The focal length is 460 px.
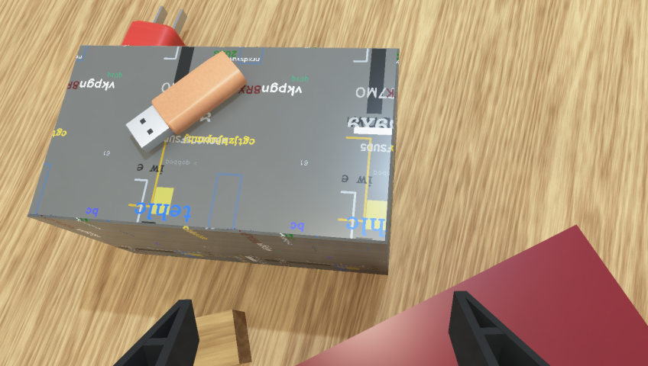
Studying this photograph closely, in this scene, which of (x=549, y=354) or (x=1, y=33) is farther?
(x=1, y=33)

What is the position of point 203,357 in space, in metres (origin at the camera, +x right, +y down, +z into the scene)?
(-0.051, 0.074, 0.196)

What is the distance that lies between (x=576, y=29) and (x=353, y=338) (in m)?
0.199

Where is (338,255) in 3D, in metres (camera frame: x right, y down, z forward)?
(0.005, 0.027, 0.175)

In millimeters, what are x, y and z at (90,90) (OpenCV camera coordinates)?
(-90, -36, 178)

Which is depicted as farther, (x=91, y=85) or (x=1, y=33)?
(x=1, y=33)

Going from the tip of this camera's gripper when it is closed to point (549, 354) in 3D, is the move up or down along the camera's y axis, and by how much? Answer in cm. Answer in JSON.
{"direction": "down", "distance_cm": 2.2}

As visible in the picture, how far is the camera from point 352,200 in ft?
0.493

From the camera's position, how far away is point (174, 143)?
0.544 ft

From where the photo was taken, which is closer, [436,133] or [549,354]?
[549,354]

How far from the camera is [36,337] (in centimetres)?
22.8

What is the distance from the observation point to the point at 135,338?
0.727ft

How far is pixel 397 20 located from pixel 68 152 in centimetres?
18.0

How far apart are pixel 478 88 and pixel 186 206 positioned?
0.160 m

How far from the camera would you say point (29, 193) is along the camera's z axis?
255mm

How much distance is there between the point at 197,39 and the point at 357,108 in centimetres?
15.3

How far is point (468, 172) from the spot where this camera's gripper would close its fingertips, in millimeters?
134

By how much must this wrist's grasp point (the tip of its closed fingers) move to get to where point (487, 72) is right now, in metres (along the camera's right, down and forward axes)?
(0.085, -0.091, 0.124)

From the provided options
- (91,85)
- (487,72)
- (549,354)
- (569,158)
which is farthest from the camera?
(487,72)

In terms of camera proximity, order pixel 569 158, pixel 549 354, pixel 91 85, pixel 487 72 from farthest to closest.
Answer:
pixel 487 72 → pixel 569 158 → pixel 91 85 → pixel 549 354

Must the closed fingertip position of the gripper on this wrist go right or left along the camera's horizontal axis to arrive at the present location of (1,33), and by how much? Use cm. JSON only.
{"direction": "left", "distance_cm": 20.5}

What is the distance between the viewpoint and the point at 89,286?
233mm

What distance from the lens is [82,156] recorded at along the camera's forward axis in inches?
6.66

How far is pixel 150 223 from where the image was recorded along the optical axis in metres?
0.157

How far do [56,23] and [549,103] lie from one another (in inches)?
11.53

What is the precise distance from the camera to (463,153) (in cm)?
22.9

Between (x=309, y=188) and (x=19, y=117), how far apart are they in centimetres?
21.5
